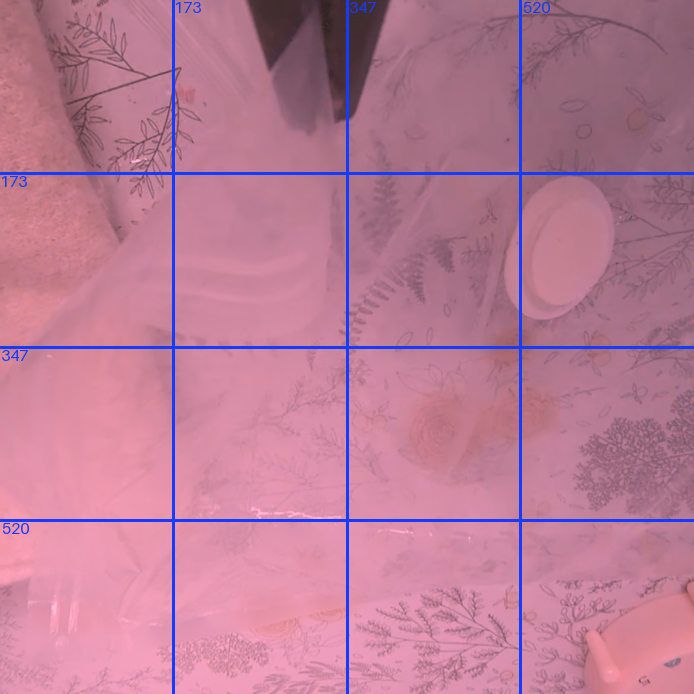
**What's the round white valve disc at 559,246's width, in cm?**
5.0

